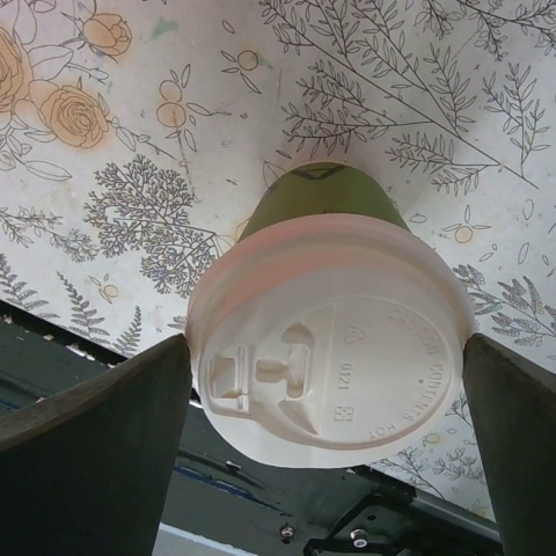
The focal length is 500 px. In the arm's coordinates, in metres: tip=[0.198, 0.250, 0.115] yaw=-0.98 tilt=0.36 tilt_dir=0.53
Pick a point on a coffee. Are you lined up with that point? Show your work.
Coffee: at (329, 348)
Where the gripper would land: (326, 345)
Gap right in the picture ≈ 0.001 m
Gap up in the picture ≈ 0.007 m
Picture right, in the arm's axes = (cos(yaw), sin(yaw)) = (cos(-0.98), sin(-0.98)) = (0.557, -0.830)
Picture up, in the arm's axes = (-sin(yaw), cos(yaw)) = (0.830, 0.557)
Move = gap right × picture right + gap up × picture up = 0.001 × (0.557, -0.830) + 0.007 × (0.830, 0.557) = (0.006, 0.003) m
Target = tip + move = (0.198, 0.250) + (0.006, 0.003) = (0.204, 0.253) m
Distance to move = √(0.006² + 0.003²) = 0.007 m
Lined up (within 0.02 m)? 0.007 < 0.02, so yes
